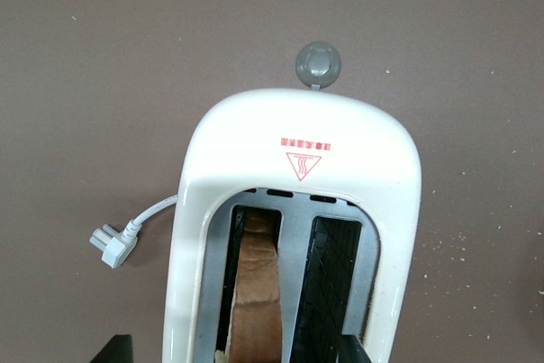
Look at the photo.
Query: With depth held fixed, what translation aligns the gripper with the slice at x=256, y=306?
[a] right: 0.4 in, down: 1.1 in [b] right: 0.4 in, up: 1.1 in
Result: b
